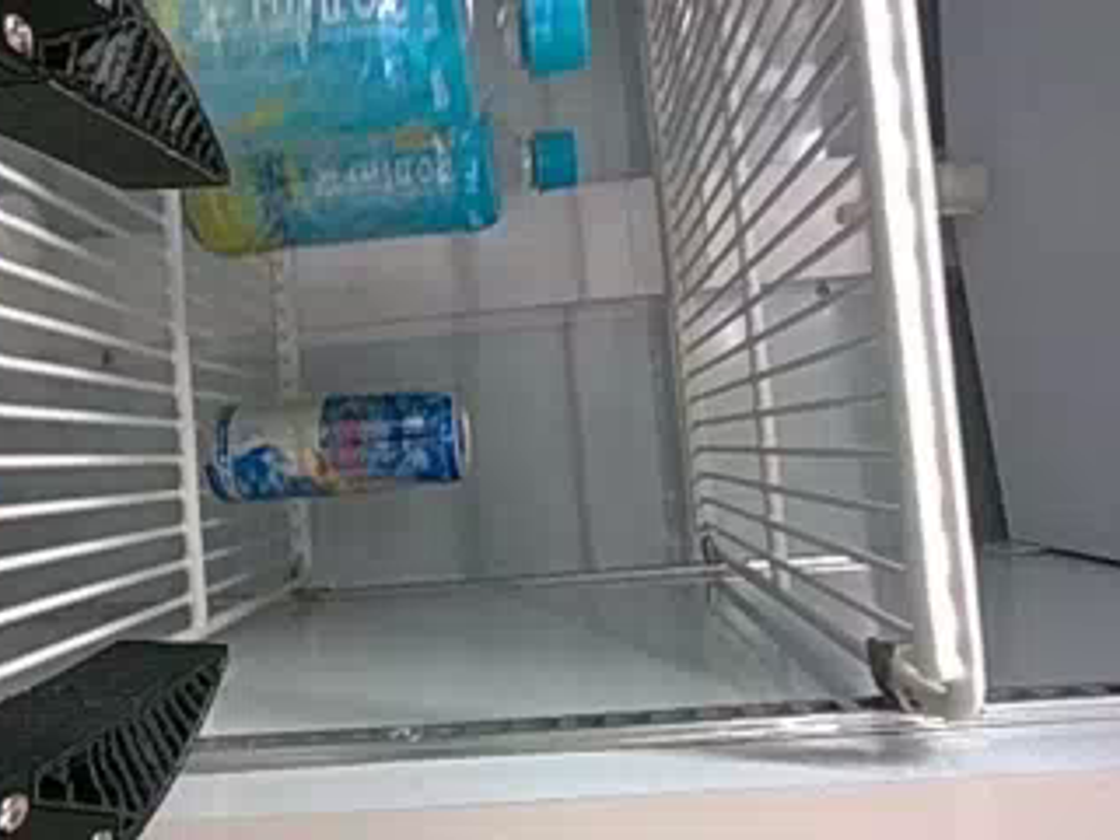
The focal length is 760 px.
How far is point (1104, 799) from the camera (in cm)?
16.5
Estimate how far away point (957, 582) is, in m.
0.19
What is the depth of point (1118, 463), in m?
0.40
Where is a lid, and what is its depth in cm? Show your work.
Pixel: (540, 33)
Edges: (523, 38), (589, 38)
Size in the image = 589 - 523 = 66 px
Physical size ≈ 2.4 cm
Distance from the camera = focal length × physical size / size in the image = 760 × 2.4 / 66 = 27.6 cm
